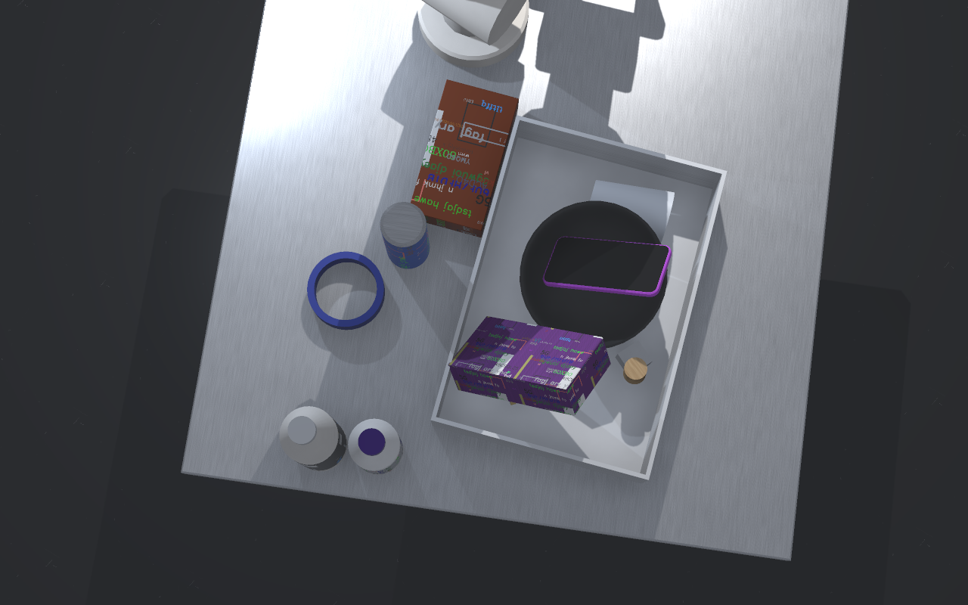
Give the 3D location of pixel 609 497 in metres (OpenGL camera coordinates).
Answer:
(0.150, -0.234, -1.736)

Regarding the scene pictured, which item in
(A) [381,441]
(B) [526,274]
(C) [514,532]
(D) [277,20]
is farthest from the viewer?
(C) [514,532]

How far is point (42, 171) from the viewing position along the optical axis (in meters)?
2.630

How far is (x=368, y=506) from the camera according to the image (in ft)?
8.292

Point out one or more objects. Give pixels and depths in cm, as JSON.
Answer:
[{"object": "bottle", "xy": [313, 439], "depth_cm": 155.5}, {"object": "box", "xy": [464, 157], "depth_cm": 176.9}]

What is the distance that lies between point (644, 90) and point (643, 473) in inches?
19.08

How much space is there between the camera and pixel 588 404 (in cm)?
175.2

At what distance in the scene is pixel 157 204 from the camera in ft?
8.596

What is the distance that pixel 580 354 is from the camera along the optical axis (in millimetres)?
1632

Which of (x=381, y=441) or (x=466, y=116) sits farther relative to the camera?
(x=466, y=116)

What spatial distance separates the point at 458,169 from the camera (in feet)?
5.793

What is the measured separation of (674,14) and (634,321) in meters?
0.405

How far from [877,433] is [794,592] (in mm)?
316

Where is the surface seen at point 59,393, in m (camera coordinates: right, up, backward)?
(-0.749, -0.161, -2.559)

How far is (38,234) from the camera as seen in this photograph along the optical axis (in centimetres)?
260.9

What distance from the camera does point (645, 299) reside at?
174.7 centimetres

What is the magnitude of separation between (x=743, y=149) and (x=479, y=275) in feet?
1.207

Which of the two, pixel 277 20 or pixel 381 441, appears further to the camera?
pixel 277 20
